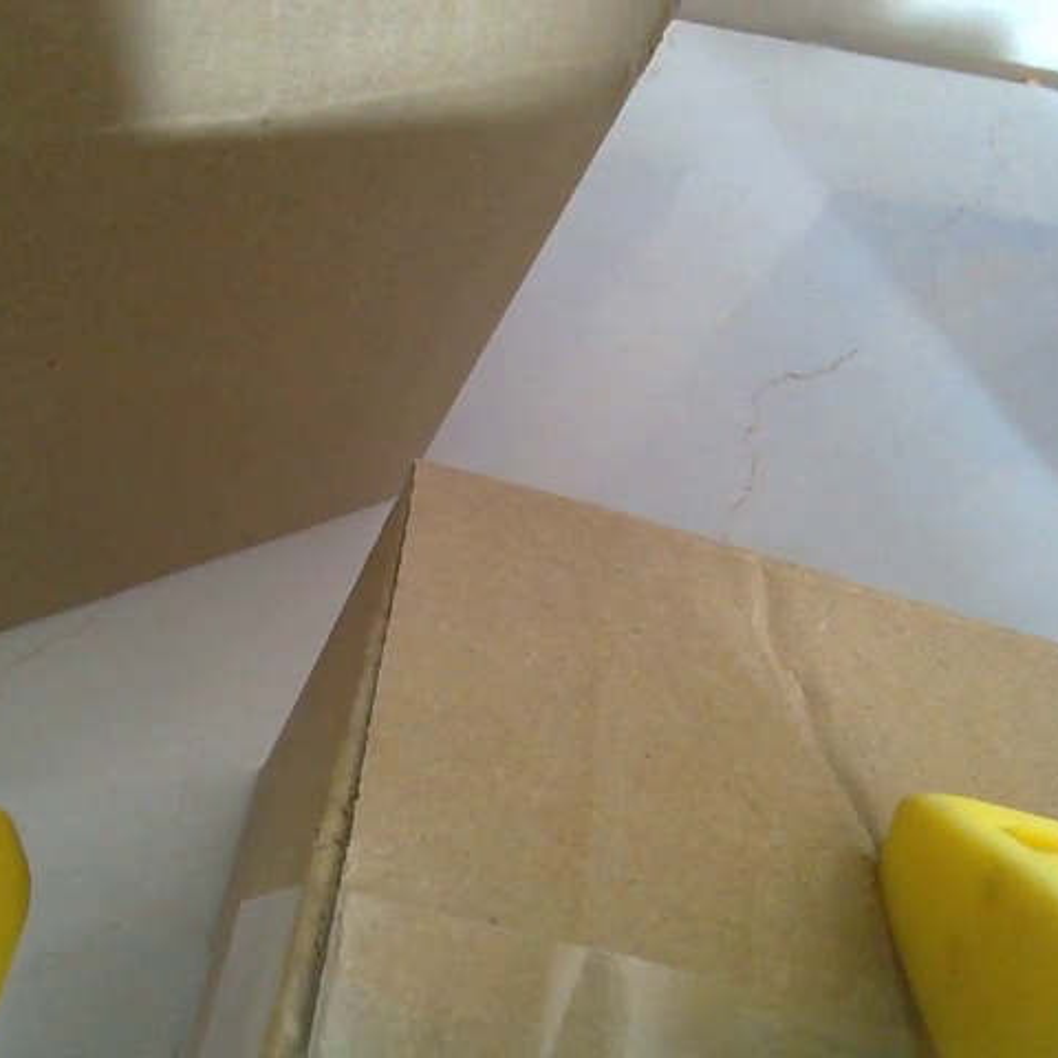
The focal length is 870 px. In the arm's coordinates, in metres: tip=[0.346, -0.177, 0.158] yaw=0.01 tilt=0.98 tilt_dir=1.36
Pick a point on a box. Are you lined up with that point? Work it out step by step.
Box: pixel (594, 761)
Where the gripper would land, going straight down: (450, 850)
Gap right in the picture ≈ 0.014 m
Gap up in the picture ≈ 0.008 m
Picture right, in the arm's axes = (cos(yaw), sin(yaw)) = (cos(0.01), sin(0.01)) = (1.000, 0.010)
Picture up, in the arm's axes = (-sin(yaw), cos(yaw)) = (-0.010, 1.000)
Move = gap right × picture right + gap up × picture up = 0.014 × (1.000, 0.010) + 0.008 × (-0.010, 1.000) = (0.014, 0.008) m
Target = tip + move = (0.346, -0.177) + (0.014, 0.008) = (0.360, -0.169) m
Length of the move = √(0.014² + 0.008²) = 0.016 m
Lined up (within 0.02 m)? 0.016 < 0.02, so yes
